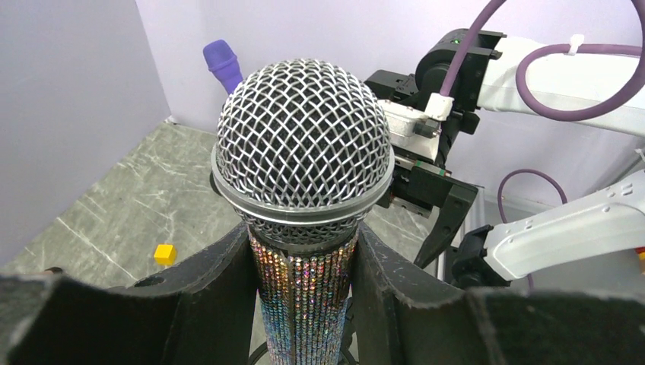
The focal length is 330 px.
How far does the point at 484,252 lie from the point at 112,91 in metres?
0.748

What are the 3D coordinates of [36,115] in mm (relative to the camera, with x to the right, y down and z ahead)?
(-477, -116, 542)

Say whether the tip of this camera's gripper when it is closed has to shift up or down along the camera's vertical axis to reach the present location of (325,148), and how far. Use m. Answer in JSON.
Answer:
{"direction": "up", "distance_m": 0.026}

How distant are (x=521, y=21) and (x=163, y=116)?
2.601ft

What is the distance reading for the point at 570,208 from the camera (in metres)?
0.369

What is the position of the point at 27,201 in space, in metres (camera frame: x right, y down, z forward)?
(-0.511, 0.030, 0.563)

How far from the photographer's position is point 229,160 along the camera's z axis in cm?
8.4

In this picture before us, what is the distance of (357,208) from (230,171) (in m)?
0.034

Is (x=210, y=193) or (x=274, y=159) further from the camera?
(x=210, y=193)

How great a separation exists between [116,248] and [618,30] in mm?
874

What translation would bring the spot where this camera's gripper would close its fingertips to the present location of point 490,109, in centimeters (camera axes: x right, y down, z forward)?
(17.0, -9.1, 16.8)

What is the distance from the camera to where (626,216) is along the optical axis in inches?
12.28

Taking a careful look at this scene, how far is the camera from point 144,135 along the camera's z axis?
0.787 m

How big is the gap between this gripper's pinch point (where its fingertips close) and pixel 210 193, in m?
0.581

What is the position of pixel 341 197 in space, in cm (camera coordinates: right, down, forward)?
(0.5, 0.3, 8.3)

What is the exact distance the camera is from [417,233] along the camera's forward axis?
0.650 metres

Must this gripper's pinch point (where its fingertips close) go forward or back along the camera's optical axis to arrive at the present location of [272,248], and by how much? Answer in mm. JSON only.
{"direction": "back", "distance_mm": 54}

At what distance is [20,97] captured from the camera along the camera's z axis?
51.4 cm

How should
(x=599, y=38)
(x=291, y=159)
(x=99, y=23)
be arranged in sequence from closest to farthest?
(x=291, y=159) < (x=599, y=38) < (x=99, y=23)

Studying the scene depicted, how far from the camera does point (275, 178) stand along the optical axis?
3.12 inches

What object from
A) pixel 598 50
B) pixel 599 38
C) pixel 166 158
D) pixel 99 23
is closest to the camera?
pixel 598 50

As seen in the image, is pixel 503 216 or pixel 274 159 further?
pixel 503 216

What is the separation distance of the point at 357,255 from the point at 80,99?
0.705 meters

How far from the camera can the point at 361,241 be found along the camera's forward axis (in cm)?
11.5

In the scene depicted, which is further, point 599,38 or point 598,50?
point 599,38

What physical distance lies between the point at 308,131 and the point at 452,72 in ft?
0.712

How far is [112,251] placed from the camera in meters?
0.578
